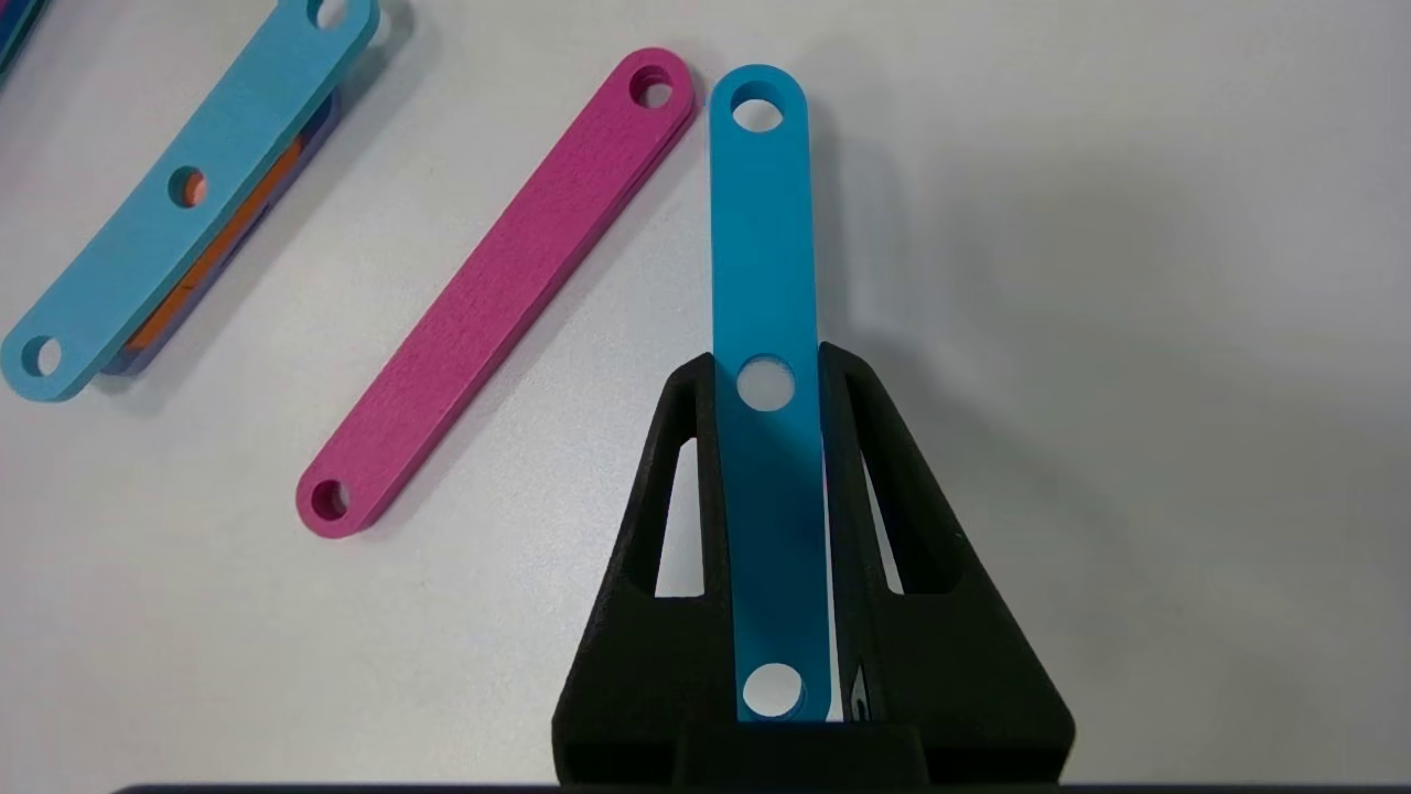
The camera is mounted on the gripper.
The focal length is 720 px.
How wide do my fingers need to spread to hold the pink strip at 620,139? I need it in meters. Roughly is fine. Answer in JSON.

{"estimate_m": 0.02}

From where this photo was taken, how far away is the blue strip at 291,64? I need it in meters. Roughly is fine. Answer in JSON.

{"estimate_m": 0.15}

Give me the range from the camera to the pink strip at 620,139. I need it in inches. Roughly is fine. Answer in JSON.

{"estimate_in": 6}

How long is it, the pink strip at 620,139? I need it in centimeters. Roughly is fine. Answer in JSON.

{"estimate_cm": 13}

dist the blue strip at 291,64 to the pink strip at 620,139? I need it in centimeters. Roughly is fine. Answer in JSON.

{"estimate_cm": 7}

